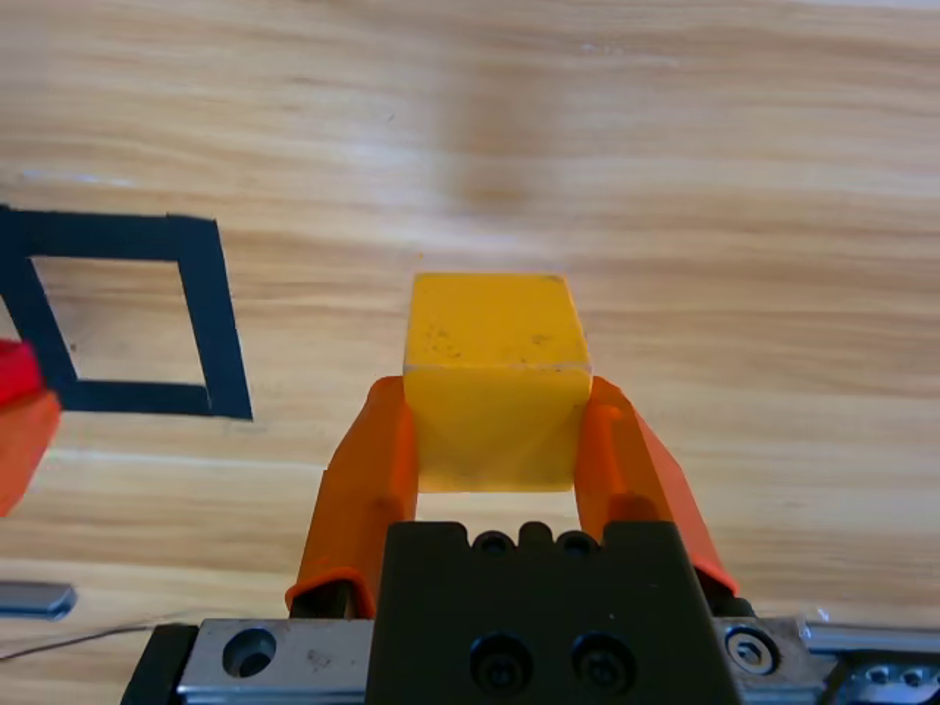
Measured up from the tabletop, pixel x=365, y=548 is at 0.158 m.
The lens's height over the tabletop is 0.218 m.
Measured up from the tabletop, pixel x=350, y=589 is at 0.164 m.
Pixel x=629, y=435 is 0.129 m above the tabletop.
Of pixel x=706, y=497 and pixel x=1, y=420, pixel x=1, y=420 is higher.
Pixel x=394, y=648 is 0.182 m above the tabletop.
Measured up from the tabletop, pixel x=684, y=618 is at 0.177 m.
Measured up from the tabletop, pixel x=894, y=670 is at 0.025 m.
